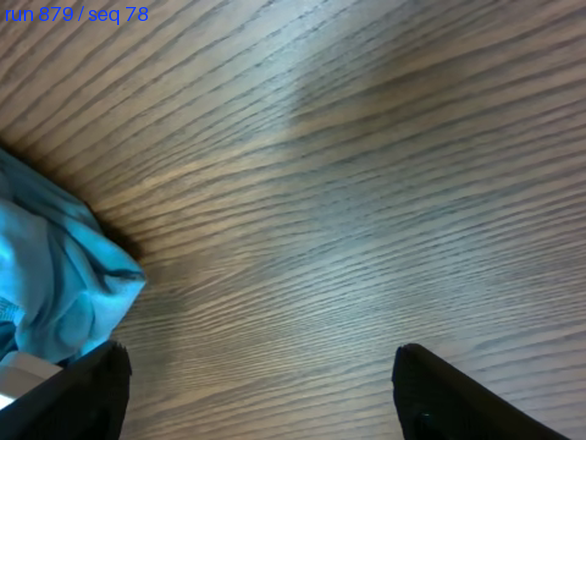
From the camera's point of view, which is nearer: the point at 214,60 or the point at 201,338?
Should be the point at 214,60.
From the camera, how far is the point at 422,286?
Maybe 23.0 cm.
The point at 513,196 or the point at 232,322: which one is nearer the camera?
The closer one is the point at 513,196.
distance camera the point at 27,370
Looks like 15.6 cm.
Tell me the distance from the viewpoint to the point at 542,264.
Roughly 21.3 cm from the viewpoint.
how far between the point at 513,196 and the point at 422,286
That's roughly 6.7 cm.
